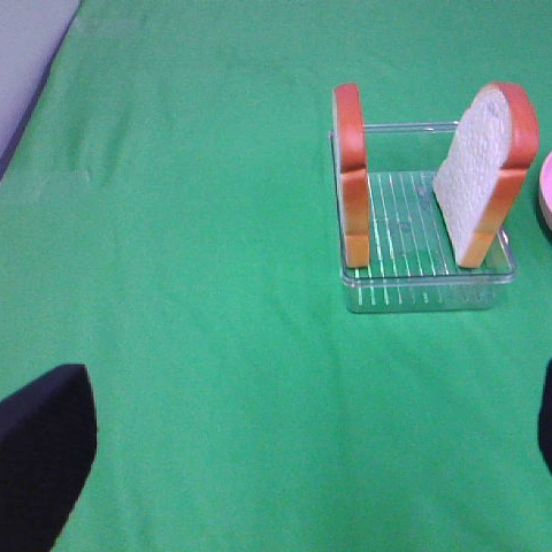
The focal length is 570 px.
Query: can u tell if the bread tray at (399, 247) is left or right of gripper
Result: right
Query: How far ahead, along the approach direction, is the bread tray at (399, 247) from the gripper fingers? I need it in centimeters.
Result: 37.6
